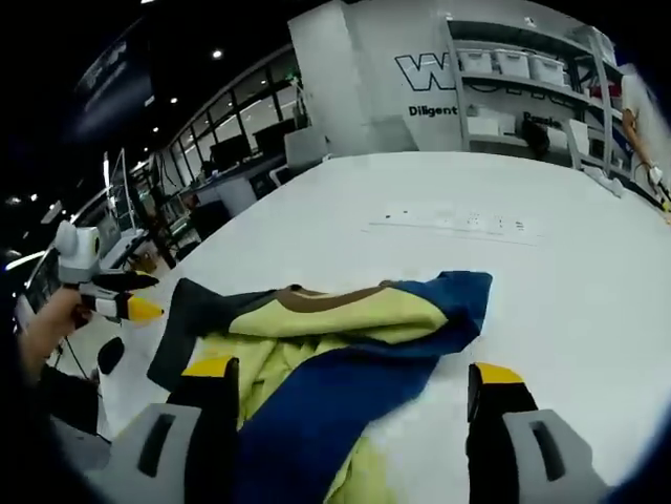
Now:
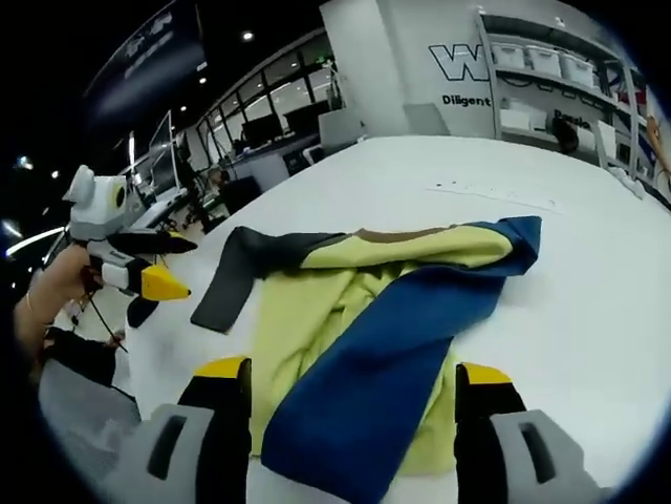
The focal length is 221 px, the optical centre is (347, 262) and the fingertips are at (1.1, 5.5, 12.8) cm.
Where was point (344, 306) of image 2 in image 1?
[263, 379]
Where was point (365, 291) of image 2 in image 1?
[284, 364]
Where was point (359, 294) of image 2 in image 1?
[279, 366]
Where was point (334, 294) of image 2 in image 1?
[255, 366]
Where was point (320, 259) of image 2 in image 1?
[243, 327]
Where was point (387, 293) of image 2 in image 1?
[299, 374]
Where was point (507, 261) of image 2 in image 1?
[442, 334]
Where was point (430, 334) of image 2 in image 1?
[342, 421]
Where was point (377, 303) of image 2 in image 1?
[288, 385]
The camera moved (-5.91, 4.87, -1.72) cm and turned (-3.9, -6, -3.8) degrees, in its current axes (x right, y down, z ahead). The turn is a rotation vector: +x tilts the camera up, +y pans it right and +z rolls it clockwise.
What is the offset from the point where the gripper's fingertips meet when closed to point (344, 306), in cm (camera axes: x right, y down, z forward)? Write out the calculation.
Match in image 1: (263, 379)
Lens distortion: too large to triangulate
Estimated depth: about 20.4 cm
Right of the camera = (x - centre x) * depth / focal length = (344 - 347) * 20.4 / 221 = -0.3 cm
Down from the camera = (y - centre y) * depth / focal length = (306 - 262) * 20.4 / 221 = 4.1 cm
From the fingertips = (right, down, depth) - fingertips = (-0.3, 4.1, 20.4) - (1.1, 5.5, 12.8) = (-1.4, -1.4, 7.6) cm
Between the fingers? no
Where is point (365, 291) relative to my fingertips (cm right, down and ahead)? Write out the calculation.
Match in image 1: (284, 364)
Lens distortion: too large to triangulate
Estimated depth: about 21.1 cm
Right of the camera = (x - centre x) * depth / focal length = (365 - 347) * 21.1 / 221 = 1.7 cm
Down from the camera = (y - centre y) * depth / focal length = (291 - 262) * 21.1 / 221 = 2.8 cm
From the fingertips = (right, down, depth) - fingertips = (1.7, 2.8, 21.1) - (1.1, 5.5, 12.8) = (0.6, -2.7, 8.3) cm
Between the fingers? no
